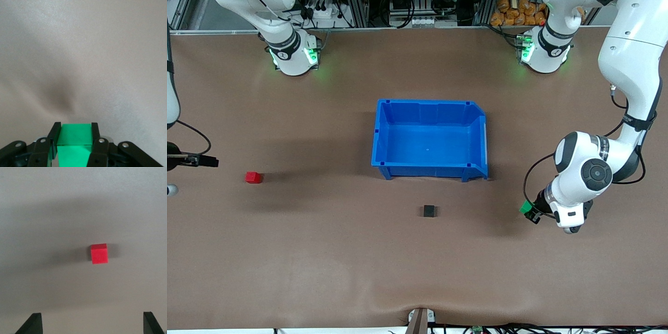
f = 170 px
Query: To point my fingers straight at the red cube at (98,254), up or down in my image?
Result: up
Query: Tell me the distance from the camera to the red cube at (98,254). Use metres. Just the number.
Result: 0.374
